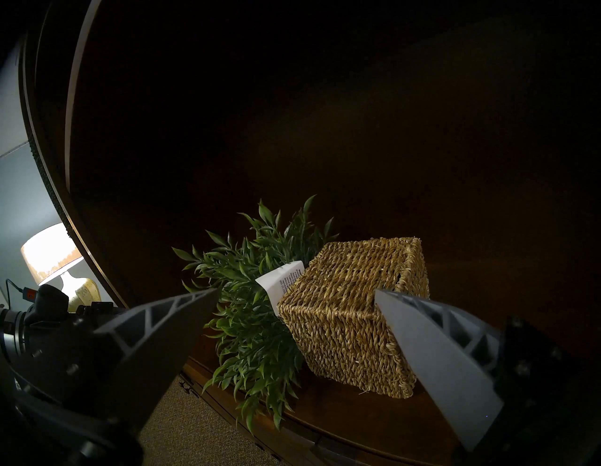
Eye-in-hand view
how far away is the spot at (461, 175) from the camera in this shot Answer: around 27.5 centimetres
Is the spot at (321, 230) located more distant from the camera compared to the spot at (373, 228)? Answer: yes
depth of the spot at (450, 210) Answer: around 30.2 centimetres
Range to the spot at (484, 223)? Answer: around 28.4 centimetres
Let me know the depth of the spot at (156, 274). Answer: around 49.6 centimetres
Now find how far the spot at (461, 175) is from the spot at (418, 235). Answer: around 10.9 centimetres
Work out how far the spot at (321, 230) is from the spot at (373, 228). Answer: around 10.1 centimetres
